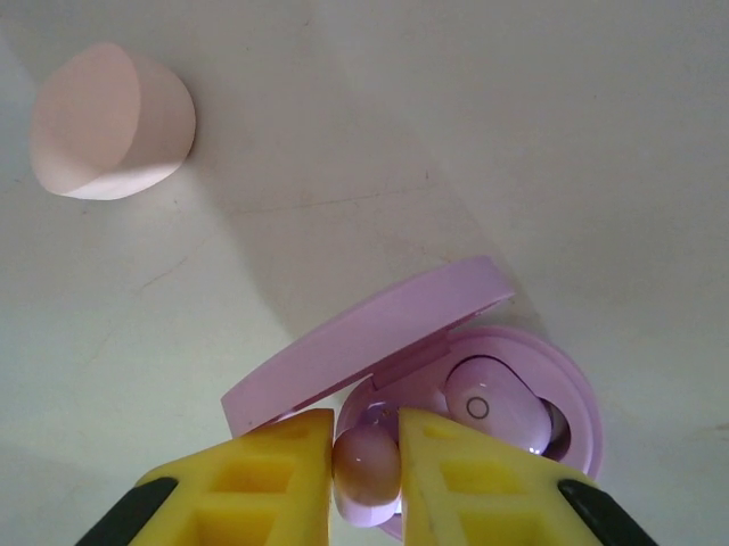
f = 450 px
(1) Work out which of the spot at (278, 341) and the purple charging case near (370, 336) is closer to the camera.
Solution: the purple charging case near (370, 336)
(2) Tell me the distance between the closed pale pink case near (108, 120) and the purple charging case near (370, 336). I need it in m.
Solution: 0.113 metres
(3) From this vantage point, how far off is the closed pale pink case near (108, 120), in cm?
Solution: 12.9 centimetres
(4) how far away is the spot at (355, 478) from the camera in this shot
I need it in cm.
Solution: 8.3 centimetres
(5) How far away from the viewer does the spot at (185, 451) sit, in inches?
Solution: 6.1 inches
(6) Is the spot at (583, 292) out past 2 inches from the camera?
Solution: yes
